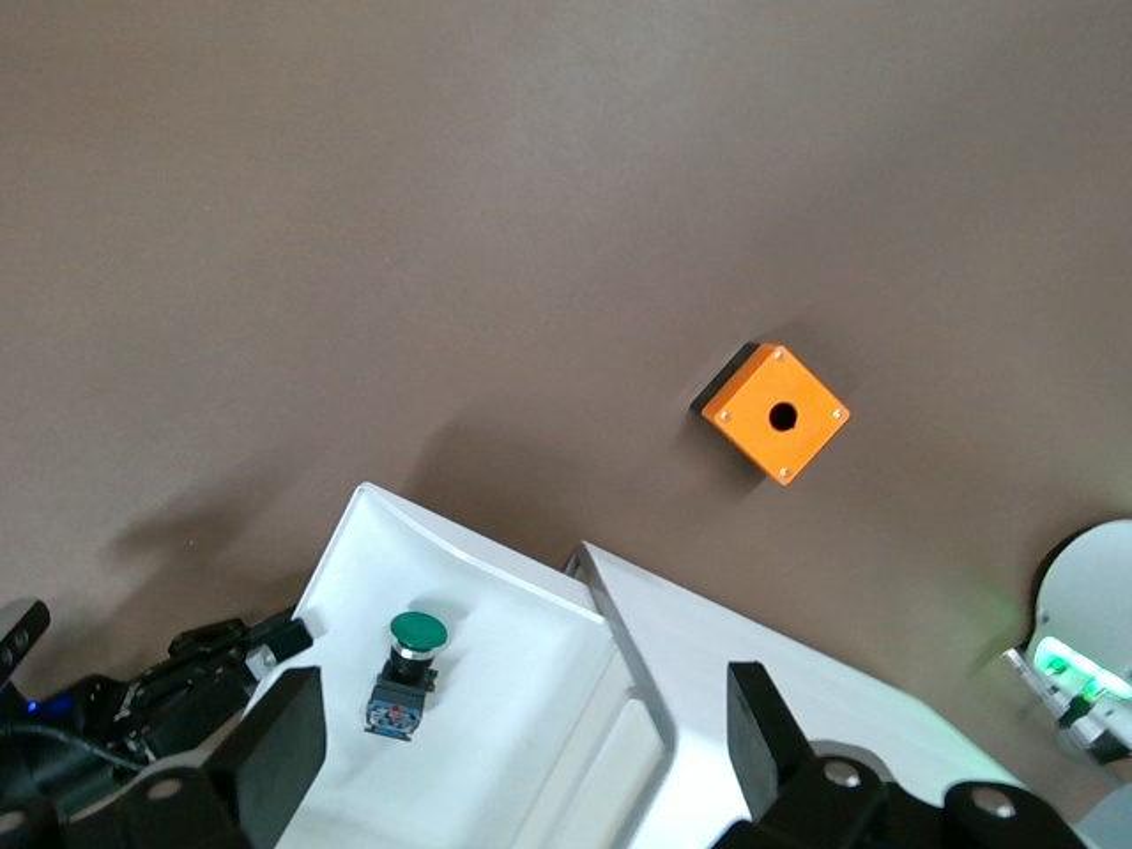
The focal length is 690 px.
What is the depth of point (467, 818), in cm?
49.0
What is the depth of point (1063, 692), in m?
0.618
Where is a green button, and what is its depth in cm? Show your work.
Position in the image: (418, 632)
Edge pixels: (393, 632), (446, 632)
Span in the image = 446 - 393 = 53 px
Physical span ≈ 3.4 cm
Depth = focal length × physical span / span in the image = 690 × 3.4 / 53 = 44.3 cm
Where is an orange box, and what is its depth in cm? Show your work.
Position in the image: (764, 402)
Edge pixels: (738, 446), (807, 370)
Span in the image = √((807 - 738)² + (446 - 370)²) = 103 px
Physical span ≈ 7.3 cm
Depth = focal length × physical span / span in the image = 690 × 7.3 / 103 = 48.9 cm
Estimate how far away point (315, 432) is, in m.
0.516
